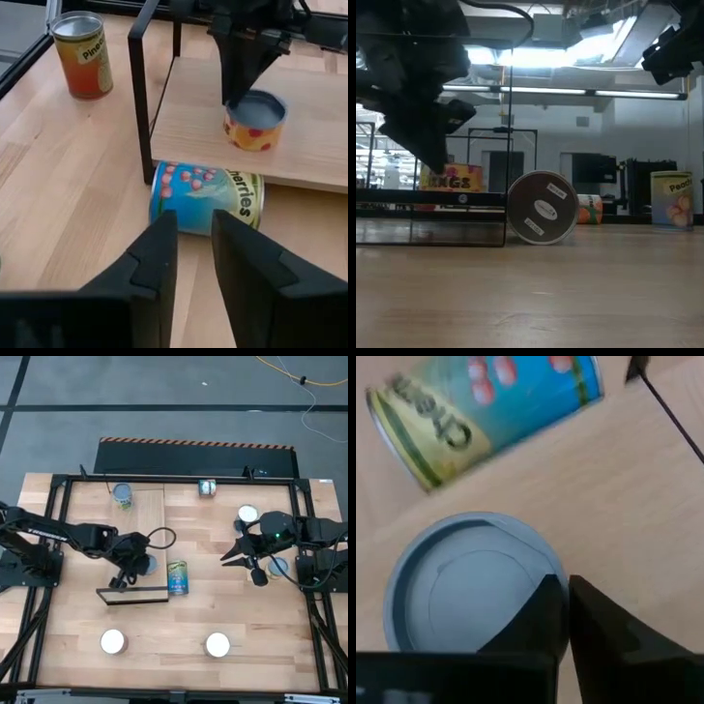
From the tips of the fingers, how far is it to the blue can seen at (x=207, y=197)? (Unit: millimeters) 170 mm
